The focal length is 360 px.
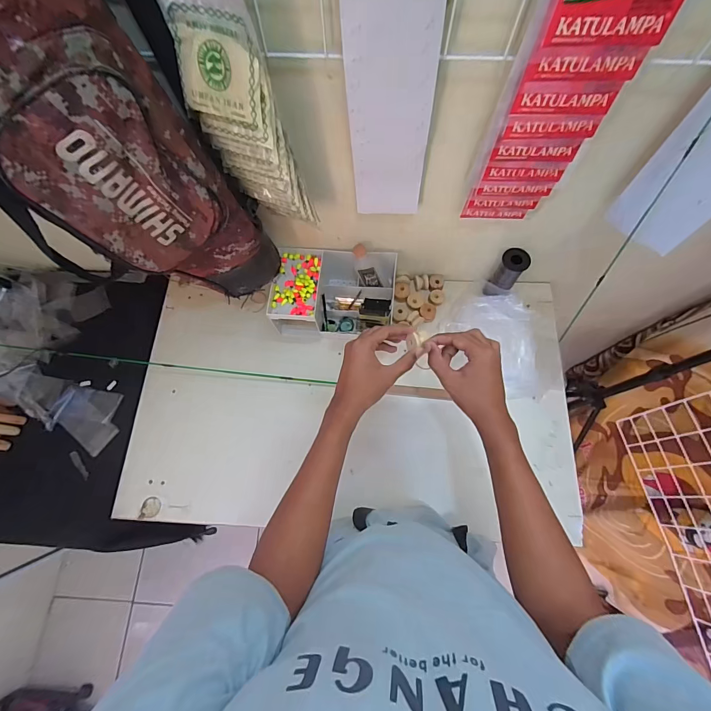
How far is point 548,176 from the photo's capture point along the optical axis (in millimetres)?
458

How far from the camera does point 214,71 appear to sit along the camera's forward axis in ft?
1.139

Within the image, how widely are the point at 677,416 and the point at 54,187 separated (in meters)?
1.125

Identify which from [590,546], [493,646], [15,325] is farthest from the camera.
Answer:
[590,546]

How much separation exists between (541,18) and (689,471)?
2.727 ft

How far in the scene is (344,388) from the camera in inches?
17.47

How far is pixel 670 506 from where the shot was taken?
765 millimetres

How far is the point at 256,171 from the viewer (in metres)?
0.436

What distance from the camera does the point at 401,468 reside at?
2.111 feet

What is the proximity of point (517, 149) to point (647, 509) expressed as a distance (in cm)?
89.0

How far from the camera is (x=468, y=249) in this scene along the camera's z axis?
67.7 centimetres

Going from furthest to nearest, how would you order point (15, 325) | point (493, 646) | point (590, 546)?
1. point (590, 546)
2. point (15, 325)
3. point (493, 646)

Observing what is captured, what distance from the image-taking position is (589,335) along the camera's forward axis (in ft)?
3.198

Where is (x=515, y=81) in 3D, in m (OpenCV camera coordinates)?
(0.159, -0.273, 0.354)

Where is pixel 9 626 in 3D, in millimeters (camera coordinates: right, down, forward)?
(-1012, 791, 1039)

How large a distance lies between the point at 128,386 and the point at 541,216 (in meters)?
0.810

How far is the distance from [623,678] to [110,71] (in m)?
0.597

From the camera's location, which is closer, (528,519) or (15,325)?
(528,519)

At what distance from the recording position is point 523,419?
654mm

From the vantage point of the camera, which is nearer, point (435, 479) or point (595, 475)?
point (435, 479)

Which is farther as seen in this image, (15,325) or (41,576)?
(41,576)

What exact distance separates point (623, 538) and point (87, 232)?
126.6 centimetres

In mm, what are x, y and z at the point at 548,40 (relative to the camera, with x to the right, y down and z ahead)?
(169, -275, 311)
